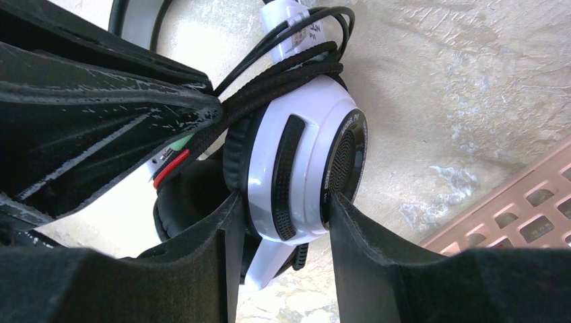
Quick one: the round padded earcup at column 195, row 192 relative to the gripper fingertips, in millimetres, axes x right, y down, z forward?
(-54, 0, 21)
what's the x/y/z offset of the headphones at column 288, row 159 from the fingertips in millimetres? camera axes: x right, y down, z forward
(1, -18, -21)
